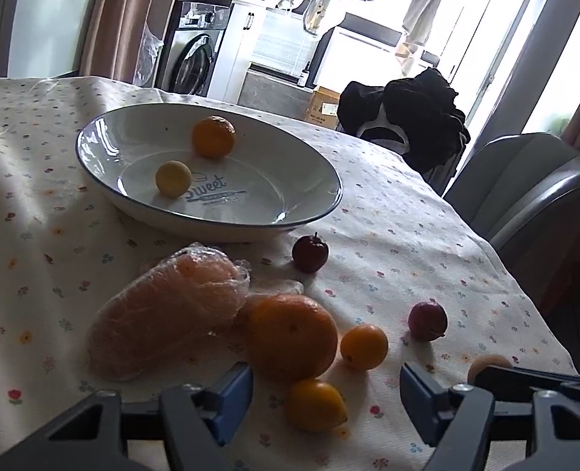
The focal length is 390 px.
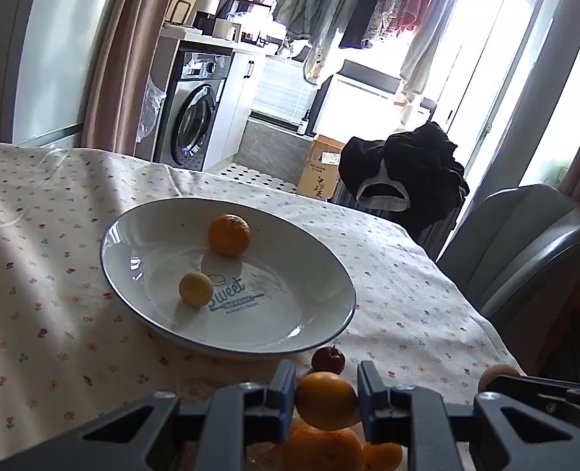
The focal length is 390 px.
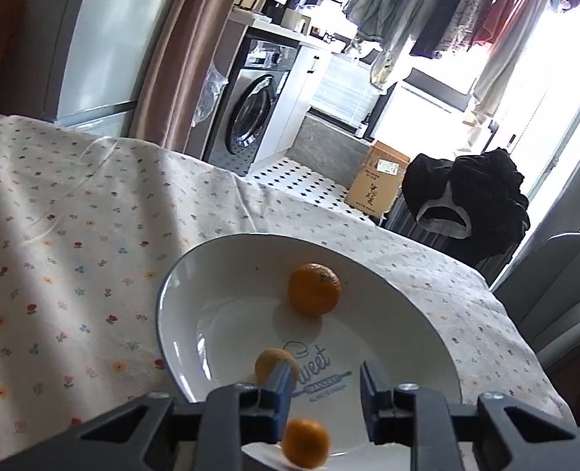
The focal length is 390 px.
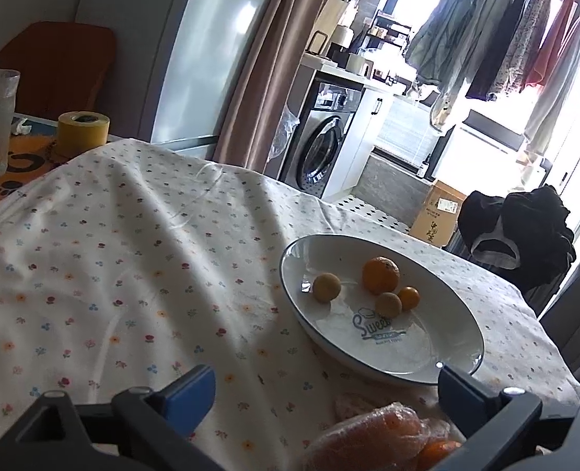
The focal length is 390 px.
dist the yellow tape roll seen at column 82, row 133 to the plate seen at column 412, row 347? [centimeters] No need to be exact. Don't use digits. Forty-nine centimetres
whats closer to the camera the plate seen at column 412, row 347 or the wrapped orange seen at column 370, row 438 The wrapped orange
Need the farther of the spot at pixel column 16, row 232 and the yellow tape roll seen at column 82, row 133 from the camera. The yellow tape roll seen at column 82, row 133
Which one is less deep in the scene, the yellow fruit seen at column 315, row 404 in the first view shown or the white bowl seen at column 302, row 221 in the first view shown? The yellow fruit
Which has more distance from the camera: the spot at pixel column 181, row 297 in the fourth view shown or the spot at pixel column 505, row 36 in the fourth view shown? The spot at pixel column 505, row 36 in the fourth view shown
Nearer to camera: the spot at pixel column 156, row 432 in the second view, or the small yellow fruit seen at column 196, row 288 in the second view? The spot at pixel column 156, row 432 in the second view
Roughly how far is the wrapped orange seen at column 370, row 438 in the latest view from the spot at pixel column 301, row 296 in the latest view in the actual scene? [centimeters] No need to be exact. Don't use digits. Fifteen centimetres
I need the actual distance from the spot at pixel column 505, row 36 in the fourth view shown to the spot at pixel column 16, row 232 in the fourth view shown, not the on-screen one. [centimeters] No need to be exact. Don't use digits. Two hundred twenty-two centimetres
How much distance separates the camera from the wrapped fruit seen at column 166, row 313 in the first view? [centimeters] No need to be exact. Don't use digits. Fifteen centimetres
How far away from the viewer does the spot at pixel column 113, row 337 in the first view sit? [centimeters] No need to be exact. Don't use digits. Fifteen centimetres
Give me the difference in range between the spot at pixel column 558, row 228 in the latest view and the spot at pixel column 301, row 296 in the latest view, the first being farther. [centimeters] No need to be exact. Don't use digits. Seventy-five centimetres
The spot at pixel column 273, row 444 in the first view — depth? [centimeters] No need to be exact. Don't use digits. Fifteen centimetres
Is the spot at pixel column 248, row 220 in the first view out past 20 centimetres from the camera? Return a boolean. True
